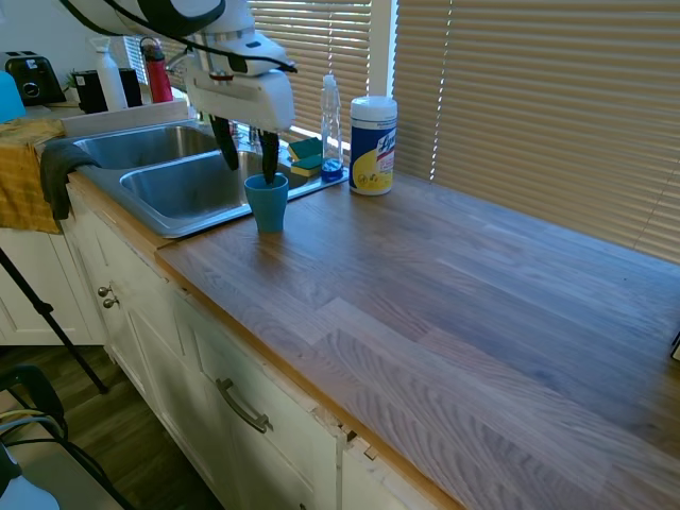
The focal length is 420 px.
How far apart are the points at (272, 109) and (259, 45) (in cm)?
8.1
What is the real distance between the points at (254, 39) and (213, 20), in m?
0.069
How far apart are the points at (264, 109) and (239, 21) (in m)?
0.108
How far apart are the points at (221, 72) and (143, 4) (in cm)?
14.4
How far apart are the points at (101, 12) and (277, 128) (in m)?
0.230
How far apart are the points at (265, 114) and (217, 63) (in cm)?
8.5
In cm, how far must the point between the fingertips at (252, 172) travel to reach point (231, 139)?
6.2
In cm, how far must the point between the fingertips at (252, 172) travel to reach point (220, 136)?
7.5
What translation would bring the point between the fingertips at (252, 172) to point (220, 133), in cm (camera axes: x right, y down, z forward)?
-4.6, -5.9, -2.1
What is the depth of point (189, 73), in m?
0.626
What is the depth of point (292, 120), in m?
0.580
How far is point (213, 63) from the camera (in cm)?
54.6
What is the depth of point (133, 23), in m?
0.461
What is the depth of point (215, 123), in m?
0.665
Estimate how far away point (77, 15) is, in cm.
49.2
